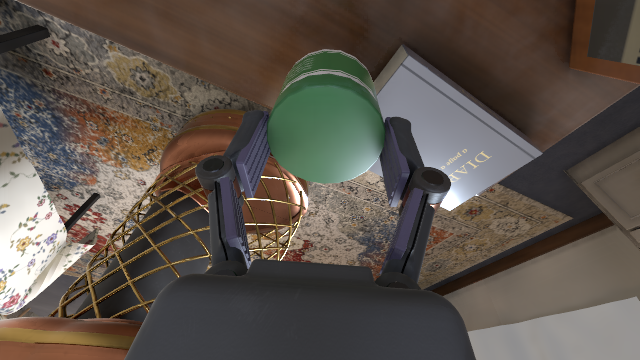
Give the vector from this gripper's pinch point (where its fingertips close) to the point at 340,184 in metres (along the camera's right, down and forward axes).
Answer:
(0.091, 0.041, 0.980)

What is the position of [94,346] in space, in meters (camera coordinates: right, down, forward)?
(-0.365, 0.269, 0.393)

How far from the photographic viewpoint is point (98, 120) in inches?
37.39

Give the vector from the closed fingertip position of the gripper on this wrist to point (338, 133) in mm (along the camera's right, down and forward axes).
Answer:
(7, -4, -5)

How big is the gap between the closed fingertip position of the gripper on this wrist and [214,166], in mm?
60

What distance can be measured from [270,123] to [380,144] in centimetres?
6.0

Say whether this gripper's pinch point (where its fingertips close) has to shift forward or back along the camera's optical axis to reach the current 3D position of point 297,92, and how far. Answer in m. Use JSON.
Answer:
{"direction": "back", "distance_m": 0.020}

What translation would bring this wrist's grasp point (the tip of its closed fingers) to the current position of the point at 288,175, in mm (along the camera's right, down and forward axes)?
(-107, 6, 667)

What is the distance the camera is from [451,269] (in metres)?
1.616

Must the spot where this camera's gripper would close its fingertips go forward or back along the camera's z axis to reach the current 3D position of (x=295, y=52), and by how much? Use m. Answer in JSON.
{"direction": "forward", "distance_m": 0.077}

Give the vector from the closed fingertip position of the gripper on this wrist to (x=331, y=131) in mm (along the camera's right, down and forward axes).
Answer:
(3, -5, -6)

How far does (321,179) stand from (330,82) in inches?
2.42

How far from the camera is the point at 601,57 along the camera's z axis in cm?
17.5

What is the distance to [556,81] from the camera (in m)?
0.215

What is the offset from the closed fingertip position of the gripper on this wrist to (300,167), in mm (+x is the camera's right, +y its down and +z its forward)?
(-15, 13, 14)

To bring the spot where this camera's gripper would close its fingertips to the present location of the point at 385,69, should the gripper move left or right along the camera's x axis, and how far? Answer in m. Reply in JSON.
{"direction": "right", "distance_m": 0.054}

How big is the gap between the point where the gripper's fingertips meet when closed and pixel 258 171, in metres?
0.039

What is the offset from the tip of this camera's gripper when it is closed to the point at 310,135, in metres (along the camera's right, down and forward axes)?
(-0.008, -0.003, -0.003)

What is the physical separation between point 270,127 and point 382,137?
2.36 inches

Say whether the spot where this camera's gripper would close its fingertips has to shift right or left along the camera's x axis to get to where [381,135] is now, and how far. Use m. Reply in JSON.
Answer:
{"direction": "right", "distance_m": 0.030}
